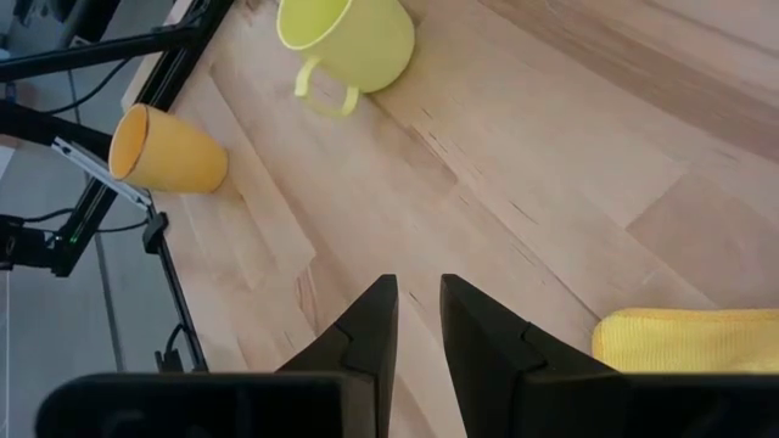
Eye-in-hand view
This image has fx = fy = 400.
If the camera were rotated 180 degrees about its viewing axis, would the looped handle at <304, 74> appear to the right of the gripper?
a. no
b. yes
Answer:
b
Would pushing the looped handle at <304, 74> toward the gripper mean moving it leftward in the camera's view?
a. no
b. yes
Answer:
a
